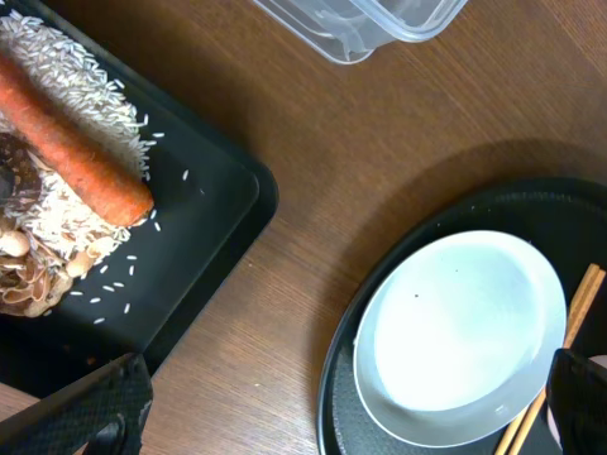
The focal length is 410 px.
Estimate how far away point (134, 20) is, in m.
0.243
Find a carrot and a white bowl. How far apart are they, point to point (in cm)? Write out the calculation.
Carrot: at (114, 194), depth ≈ 22.8 cm
White bowl: at (462, 329), depth ≈ 34.3 cm
Offset in the image plane ≈ 24.7 cm
Depth offset = 34.3 - 22.8 = 11.5 cm
Straight-line distance = √(offset in the image plane² + depth offset²) = √(24.7² + 11.5²) = 27.2 cm
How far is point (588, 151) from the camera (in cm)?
34.4
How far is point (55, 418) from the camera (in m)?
0.066
